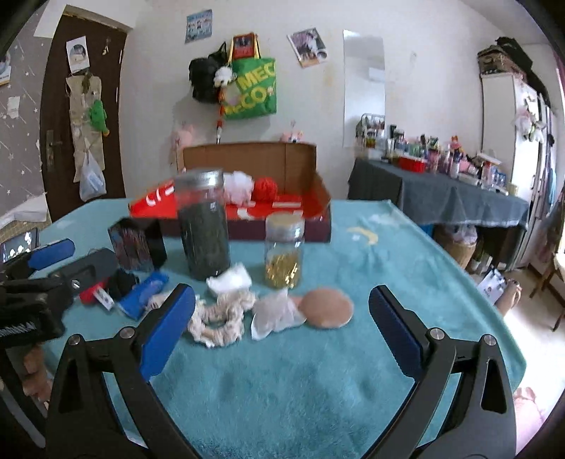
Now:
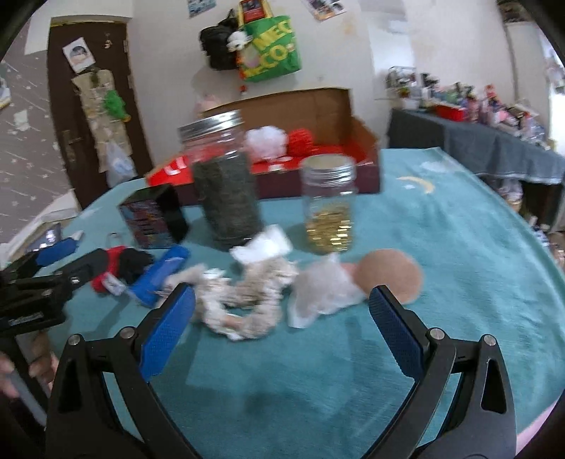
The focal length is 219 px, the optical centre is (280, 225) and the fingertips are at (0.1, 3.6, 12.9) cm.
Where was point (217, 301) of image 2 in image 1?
[198, 316]
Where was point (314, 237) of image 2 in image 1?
[270, 275]
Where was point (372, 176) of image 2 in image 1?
[323, 229]
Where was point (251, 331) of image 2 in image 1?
[222, 340]
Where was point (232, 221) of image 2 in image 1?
[208, 257]
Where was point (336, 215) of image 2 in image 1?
[288, 260]
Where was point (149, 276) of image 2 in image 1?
[135, 294]
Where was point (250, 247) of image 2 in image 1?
[221, 279]
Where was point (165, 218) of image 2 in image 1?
[148, 245]
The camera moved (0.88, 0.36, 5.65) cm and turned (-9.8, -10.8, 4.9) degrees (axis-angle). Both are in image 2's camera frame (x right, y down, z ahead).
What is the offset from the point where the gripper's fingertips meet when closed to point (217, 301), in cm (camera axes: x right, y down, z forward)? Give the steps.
In image 1: (198, 316)
Lens distortion: too large to triangulate
Estimated depth ≈ 13.2 cm
Right of the camera ≈ -4.1 cm
Down from the camera ≈ 5.0 cm
From the fingertips = (right, down, depth) - fingertips = (-4.1, 5.0, 13.2) - (0.1, 3.6, 12.9) = (-4.2, 1.4, 0.3) cm
If I closed now, would that point be between the fingertips? maybe
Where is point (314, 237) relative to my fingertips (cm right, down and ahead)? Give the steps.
In image 1: (270, 275)
Lens distortion: small
Corrected for the turn = (270, 275) rotated by (9.8, 10.8, -4.9) degrees = (314, 236)
Shift in y = 236 - 237 = -1 px, too small to triangulate
Estimated depth ≈ 18.8 cm
Right of the camera = (x - centre x) × depth / focal length = (314 - 280) × 18.8 / 219 = 2.9 cm
Down from the camera = (y - centre y) × depth / focal length = (237 - 225) × 18.8 / 219 = 1.0 cm
From the fingertips = (right, down, depth) - fingertips = (2.9, 1.0, 18.8) - (0.1, 3.6, 12.9) = (2.8, -2.6, 5.9) cm
If I closed now, would that point be between the fingertips? no
